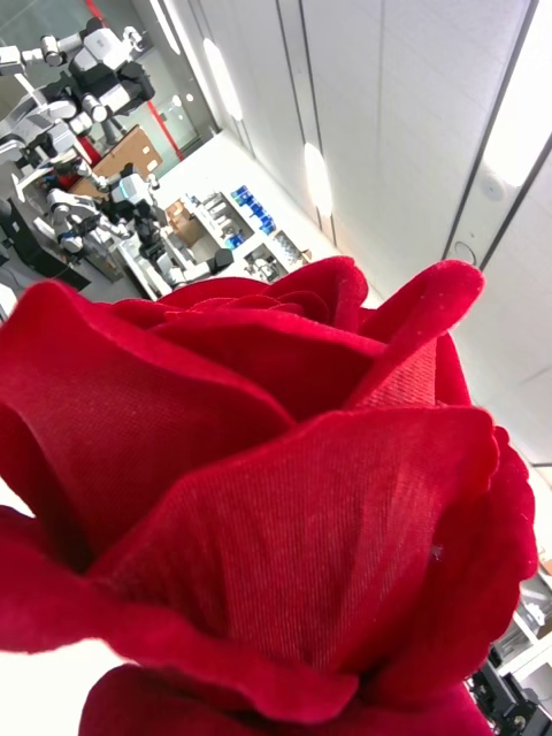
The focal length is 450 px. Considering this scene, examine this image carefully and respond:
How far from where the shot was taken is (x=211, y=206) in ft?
22.216

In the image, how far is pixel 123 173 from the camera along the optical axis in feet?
12.211

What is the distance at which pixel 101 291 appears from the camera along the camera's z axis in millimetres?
4868

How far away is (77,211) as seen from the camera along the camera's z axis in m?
3.454

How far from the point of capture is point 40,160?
235.4cm

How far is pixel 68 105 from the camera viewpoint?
89.87 inches

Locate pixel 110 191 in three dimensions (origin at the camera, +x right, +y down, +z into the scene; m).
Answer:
(-1.333, -1.454, 3.679)

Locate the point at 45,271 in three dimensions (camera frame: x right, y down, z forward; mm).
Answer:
(-1838, -779, 3614)

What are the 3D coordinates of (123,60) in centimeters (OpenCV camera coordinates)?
(-78.1, -160.8, 232.3)

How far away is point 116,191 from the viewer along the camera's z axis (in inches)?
141.88

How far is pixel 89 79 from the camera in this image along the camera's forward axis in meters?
2.278

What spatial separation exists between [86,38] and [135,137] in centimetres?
396.7

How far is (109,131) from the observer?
18.386 feet
